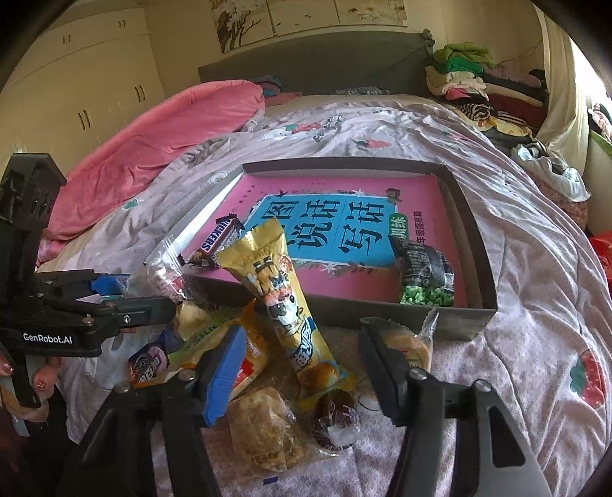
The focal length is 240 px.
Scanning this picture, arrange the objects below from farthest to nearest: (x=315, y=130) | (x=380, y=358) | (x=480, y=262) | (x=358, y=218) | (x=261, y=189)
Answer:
1. (x=315, y=130)
2. (x=261, y=189)
3. (x=358, y=218)
4. (x=480, y=262)
5. (x=380, y=358)

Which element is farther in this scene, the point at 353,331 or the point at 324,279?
the point at 324,279

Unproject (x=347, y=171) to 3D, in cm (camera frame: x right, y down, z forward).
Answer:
(6.0, -13.3, 30.0)

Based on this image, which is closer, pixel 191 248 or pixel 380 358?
pixel 380 358

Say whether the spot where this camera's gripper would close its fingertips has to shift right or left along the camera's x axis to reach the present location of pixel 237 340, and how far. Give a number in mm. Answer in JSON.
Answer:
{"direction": "left", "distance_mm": 32}

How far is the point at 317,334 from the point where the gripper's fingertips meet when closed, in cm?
1.1

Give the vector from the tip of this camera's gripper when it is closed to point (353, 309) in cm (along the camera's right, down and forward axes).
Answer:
(2.9, -1.1, 0.8)

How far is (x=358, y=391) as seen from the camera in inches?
5.06

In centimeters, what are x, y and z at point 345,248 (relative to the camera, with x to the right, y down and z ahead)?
(3.7, -1.7, 20.5)

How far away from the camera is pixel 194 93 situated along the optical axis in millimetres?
681

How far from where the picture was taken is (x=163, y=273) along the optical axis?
15.2 cm

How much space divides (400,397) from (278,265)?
8.5cm

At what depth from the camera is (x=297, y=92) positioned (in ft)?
5.242

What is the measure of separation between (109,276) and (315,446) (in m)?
0.211

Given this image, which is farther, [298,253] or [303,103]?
[303,103]

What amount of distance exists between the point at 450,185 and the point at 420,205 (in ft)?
0.170

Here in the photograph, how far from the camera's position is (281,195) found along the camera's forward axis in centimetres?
29.7

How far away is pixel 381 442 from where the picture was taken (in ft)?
0.334

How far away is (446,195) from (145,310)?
1.004 feet

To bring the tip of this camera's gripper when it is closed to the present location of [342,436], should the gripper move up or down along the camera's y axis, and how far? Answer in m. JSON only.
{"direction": "down", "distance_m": 0.045}

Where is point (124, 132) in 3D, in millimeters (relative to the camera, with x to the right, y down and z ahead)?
(-628, -474, 535)

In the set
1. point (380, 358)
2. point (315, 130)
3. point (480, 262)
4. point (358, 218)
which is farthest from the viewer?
point (315, 130)

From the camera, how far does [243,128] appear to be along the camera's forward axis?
716mm

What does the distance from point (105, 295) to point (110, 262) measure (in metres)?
0.143

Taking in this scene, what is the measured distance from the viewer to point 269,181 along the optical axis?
32.8cm

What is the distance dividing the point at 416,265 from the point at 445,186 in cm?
16.5

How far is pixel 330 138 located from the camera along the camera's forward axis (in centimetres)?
45.5
